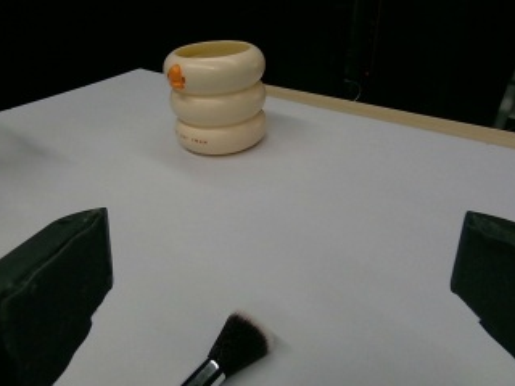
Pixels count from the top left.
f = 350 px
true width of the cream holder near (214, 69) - 96 mm
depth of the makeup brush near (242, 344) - 179 mm
